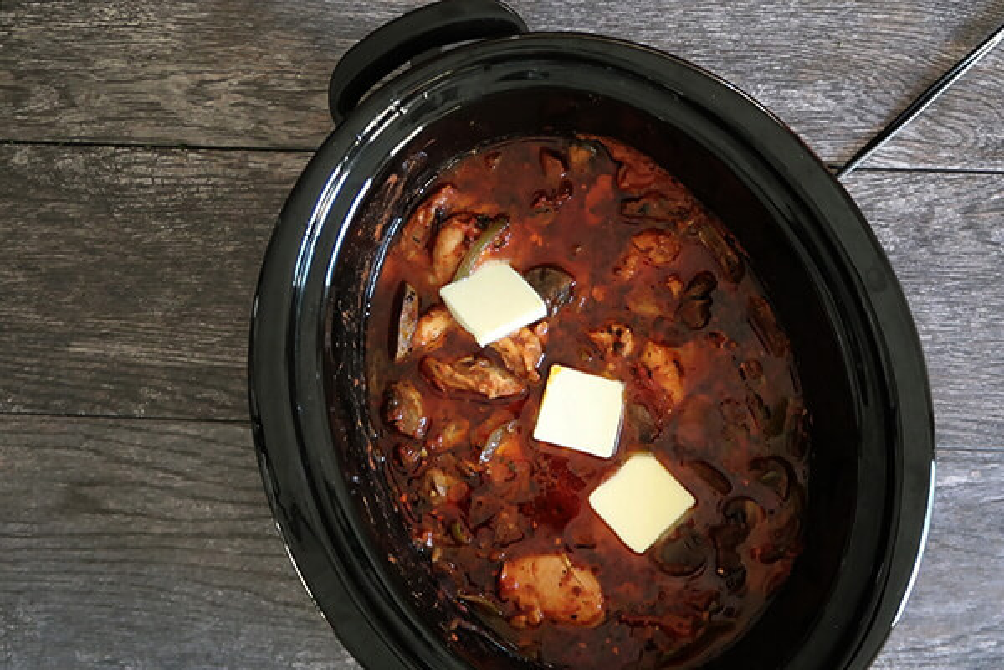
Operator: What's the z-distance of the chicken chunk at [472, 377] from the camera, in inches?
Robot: Around 28.4 inches.
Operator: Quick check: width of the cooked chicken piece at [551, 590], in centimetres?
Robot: That'd be about 3.0 centimetres.
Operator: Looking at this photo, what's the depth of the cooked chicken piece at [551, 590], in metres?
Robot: Maybe 0.714 metres.
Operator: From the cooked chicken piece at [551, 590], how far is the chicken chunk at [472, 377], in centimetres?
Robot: approx 9.7 centimetres
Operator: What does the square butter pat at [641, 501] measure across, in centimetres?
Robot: About 3.5 centimetres.
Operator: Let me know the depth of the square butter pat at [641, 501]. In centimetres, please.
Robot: Roughly 70.8 centimetres.
